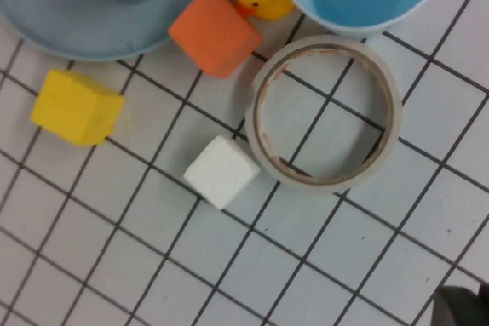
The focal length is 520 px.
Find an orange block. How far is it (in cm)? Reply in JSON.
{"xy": [215, 31], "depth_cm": 30.2}
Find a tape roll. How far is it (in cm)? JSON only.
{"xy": [324, 111], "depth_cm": 32.7}
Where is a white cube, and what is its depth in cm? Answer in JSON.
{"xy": [222, 172], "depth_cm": 31.6}
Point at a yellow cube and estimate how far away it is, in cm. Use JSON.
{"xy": [77, 107], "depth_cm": 32.0}
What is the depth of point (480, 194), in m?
0.316
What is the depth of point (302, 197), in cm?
33.4
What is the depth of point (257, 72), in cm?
33.3
